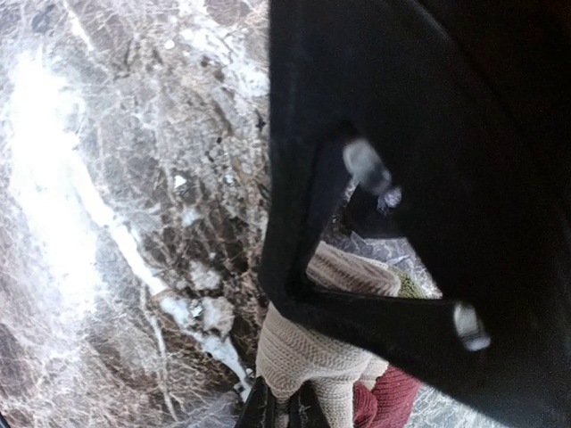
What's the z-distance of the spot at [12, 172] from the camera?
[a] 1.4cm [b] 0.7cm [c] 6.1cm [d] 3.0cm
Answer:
[c] 6.1cm
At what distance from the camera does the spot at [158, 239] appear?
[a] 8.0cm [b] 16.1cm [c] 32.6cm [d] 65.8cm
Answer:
[a] 8.0cm
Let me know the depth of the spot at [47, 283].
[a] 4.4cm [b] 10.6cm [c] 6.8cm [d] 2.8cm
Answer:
[c] 6.8cm
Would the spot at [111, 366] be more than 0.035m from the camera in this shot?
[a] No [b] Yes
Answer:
[b] Yes
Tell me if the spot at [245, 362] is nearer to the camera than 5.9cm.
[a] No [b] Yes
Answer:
[a] No
